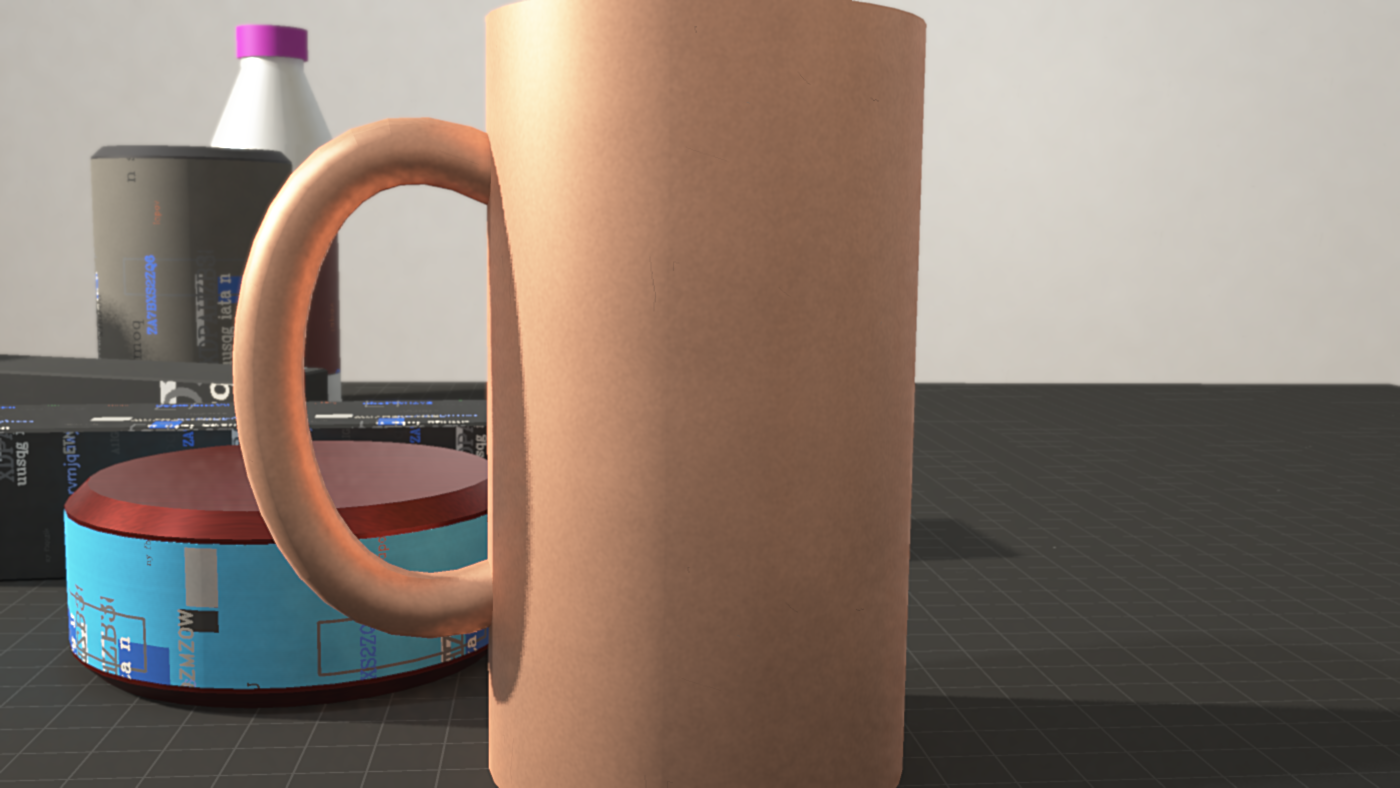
From this vantage point, how far off is point 426,41, in m?
Answer:
2.96
Find the difference in distance from the camera, the can at 231,596 versus the mug at 652,388. In m, please.
Answer:
0.05
Which is nearer to us in this shot, point 764,225 or point 474,330?
Answer:
point 764,225
Does point 38,233 appear deeper in the image than point 1307,30? (yes/no)
Answer:
Yes
What distance is point 135,206 from the camera at, in m?
Answer:
0.52
Tell me the distance between the camera and point 1224,125. In m, please.
Answer:
2.38
